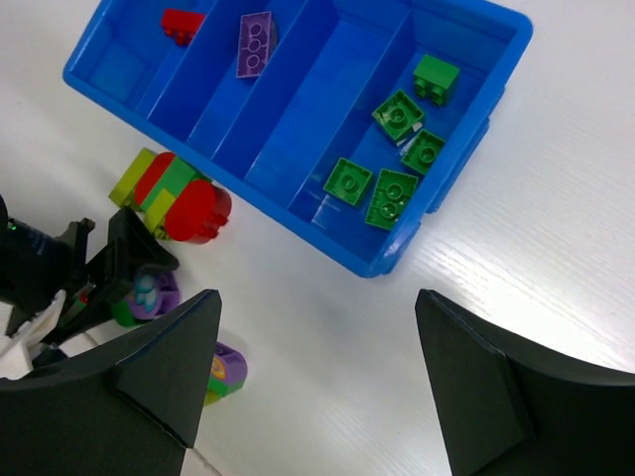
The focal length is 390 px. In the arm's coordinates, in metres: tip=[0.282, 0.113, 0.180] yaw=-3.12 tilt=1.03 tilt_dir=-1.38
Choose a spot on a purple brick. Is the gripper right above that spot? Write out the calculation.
Purple brick: at (259, 35)
Where the gripper would land: (384, 301)
Error right in the picture: about -0.104 m
Error up in the picture: about 0.248 m
Picture right, in the arm's axes = (cos(yaw), sin(yaw)) = (cos(-3.12), sin(-3.12)) = (-1.000, -0.022)
Picture up, in the arm's axes = (-sin(yaw), cos(yaw)) = (0.022, -1.000)
Move = error right * picture right + error up * picture up = -0.104 * (-1.000, -0.022) + 0.248 * (0.022, -1.000) = (0.109, -0.246) m
New position = tip + move = (0.282, 0.113) + (0.109, -0.246) = (0.391, -0.133) m
Distance to move = sqrt(0.109^2 + (-0.246)^2) = 0.269 m
Lined up (within 0.02 m)? 0.269 >= 0.02, so no
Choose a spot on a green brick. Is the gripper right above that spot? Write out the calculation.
Green brick: at (349, 180)
Where the gripper would land: (384, 301)
Error right in the picture: about -0.023 m
Error up in the picture: about 0.102 m
Picture right, in the arm's axes = (cos(yaw), sin(yaw)) = (cos(-3.12), sin(-3.12)) = (-1.000, -0.022)
Picture up, in the arm's axes = (-sin(yaw), cos(yaw)) = (0.022, -1.000)
Move = error right * picture right + error up * picture up = -0.023 * (-1.000, -0.022) + 0.102 * (0.022, -1.000) = (0.025, -0.101) m
New position = tip + move = (0.282, 0.113) + (0.025, -0.101) = (0.307, 0.012) m
Distance to move = sqrt(0.025^2 + (-0.101)^2) = 0.104 m
Lined up (within 0.02 m)? 0.104 >= 0.02, so no
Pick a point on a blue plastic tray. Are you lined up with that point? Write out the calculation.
Blue plastic tray: at (270, 136)
Where the gripper would land: (384, 301)
Error right in the picture: about -0.102 m
Error up in the picture: about 0.157 m
Picture right, in the arm's axes = (cos(yaw), sin(yaw)) = (cos(-3.12), sin(-3.12)) = (-1.000, -0.022)
Picture up, in the arm's axes = (-sin(yaw), cos(yaw)) = (0.022, -1.000)
Move = error right * picture right + error up * picture up = -0.102 * (-1.000, -0.022) + 0.157 * (0.022, -1.000) = (0.105, -0.155) m
New position = tip + move = (0.282, 0.113) + (0.105, -0.155) = (0.387, -0.042) m
Distance to move = sqrt(0.105^2 + (-0.155)^2) = 0.187 m
Lined up (within 0.02 m)? 0.187 >= 0.02, so no
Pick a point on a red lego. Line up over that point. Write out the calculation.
Red lego: at (180, 24)
Where the gripper would land: (384, 301)
Error right in the picture: about -0.185 m
Error up in the picture: about 0.272 m
Picture right, in the arm's axes = (cos(yaw), sin(yaw)) = (cos(-3.12), sin(-3.12)) = (-1.000, -0.022)
Picture up, in the arm's axes = (-sin(yaw), cos(yaw)) = (0.022, -1.000)
Move = error right * picture right + error up * picture up = -0.185 * (-1.000, -0.022) + 0.272 * (0.022, -1.000) = (0.191, -0.268) m
New position = tip + move = (0.282, 0.113) + (0.191, -0.268) = (0.473, -0.155) m
Distance to move = sqrt(0.191^2 + (-0.268)^2) = 0.329 m
Lined up before the move (within 0.02 m)? 0.329 >= 0.02, so no
